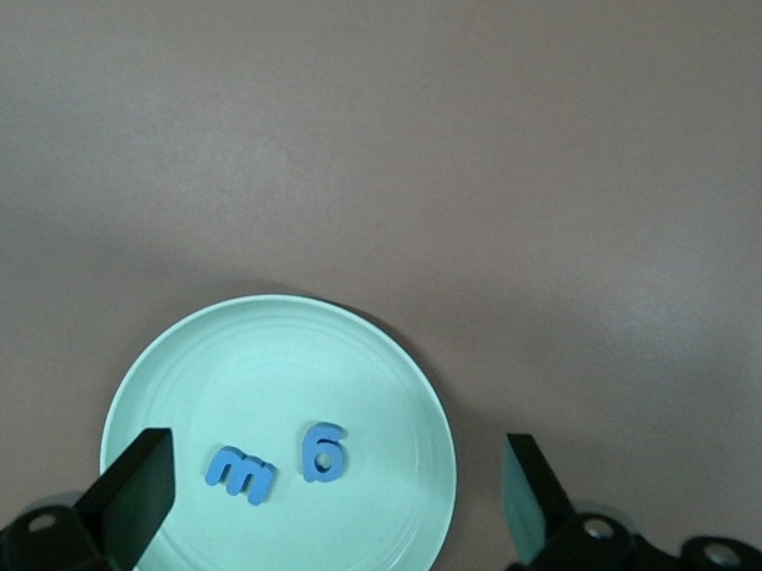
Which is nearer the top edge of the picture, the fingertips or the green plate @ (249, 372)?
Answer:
The green plate @ (249, 372) is closer to the top edge than the fingertips.
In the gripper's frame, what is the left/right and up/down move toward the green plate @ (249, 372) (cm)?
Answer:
Move 6.4 cm left and 2.5 cm down.
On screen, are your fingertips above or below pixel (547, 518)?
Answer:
The fingertips appear above pixel (547, 518) in the image.
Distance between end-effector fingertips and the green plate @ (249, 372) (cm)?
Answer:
18.0 cm in a straight line.
